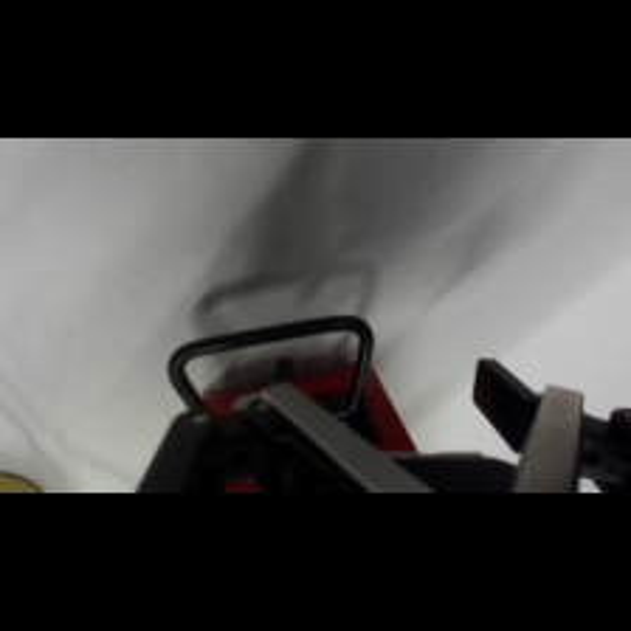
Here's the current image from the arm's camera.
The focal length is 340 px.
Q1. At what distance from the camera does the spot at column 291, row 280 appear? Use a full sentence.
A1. The depth at the spot at column 291, row 280 is 19.8 cm.

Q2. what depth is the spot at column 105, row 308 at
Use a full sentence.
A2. In this image, the depth of the spot at column 105, row 308 is roughly 18.5 cm.

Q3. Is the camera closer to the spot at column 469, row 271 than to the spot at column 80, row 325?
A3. no

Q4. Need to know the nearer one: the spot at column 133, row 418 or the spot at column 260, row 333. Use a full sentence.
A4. For the spot at column 133, row 418 versus the spot at column 260, row 333, closer to the camera is the spot at column 260, row 333.

